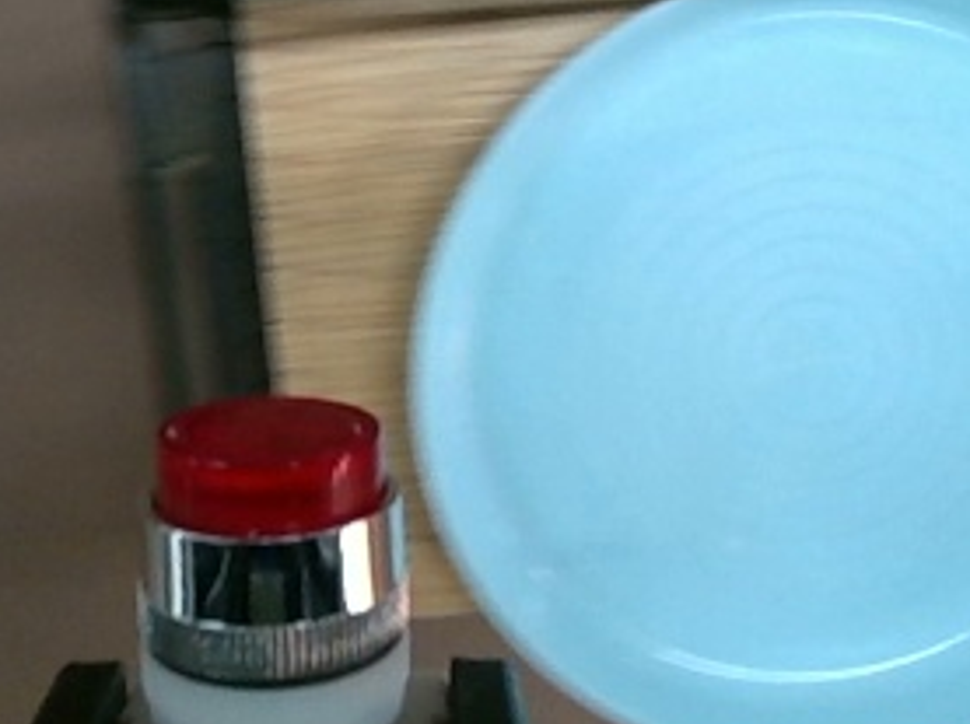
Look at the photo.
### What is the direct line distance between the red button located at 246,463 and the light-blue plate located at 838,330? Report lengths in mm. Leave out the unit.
218

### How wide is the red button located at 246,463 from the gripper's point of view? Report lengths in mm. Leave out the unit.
22

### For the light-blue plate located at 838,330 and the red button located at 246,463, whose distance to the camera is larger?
light-blue plate

